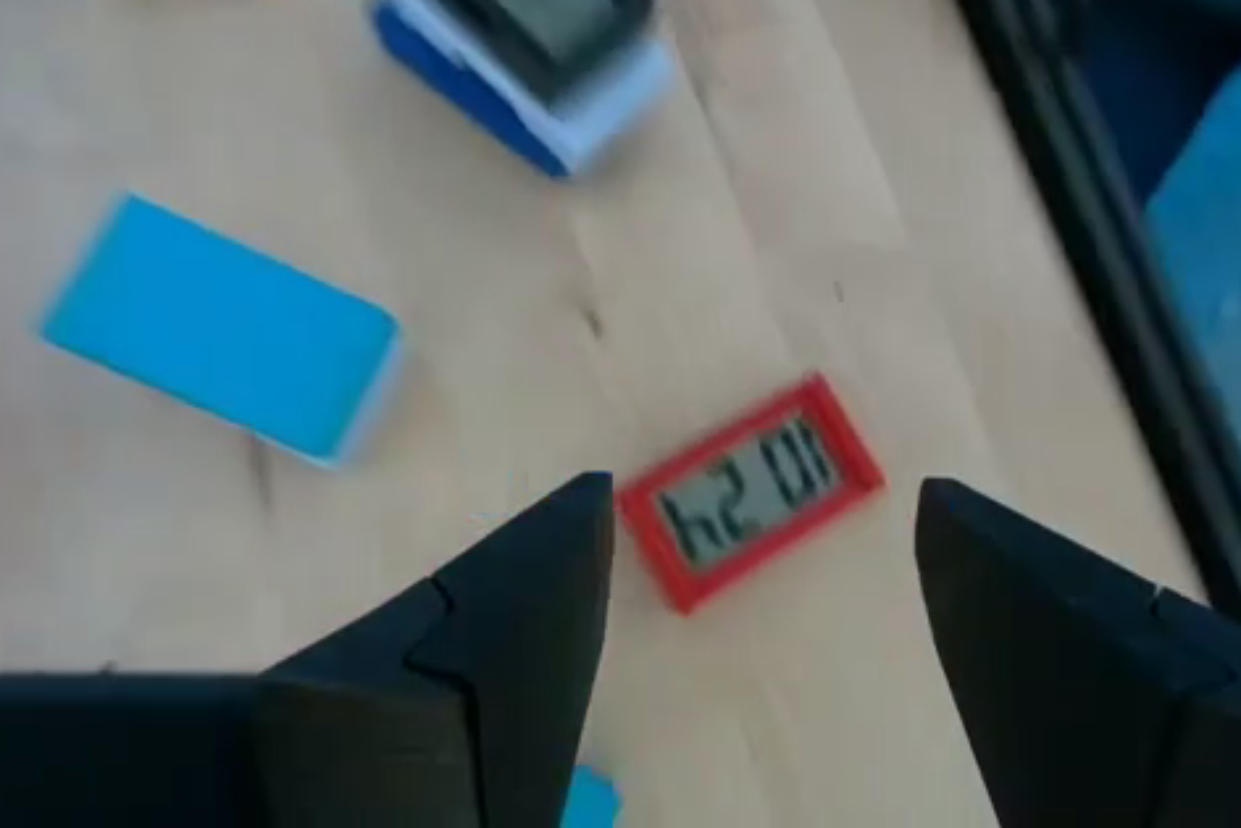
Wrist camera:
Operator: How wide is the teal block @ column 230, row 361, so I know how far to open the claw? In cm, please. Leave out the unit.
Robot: 3
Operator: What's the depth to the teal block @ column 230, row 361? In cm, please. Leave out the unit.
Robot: 18
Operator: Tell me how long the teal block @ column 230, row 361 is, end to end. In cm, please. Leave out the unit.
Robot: 7
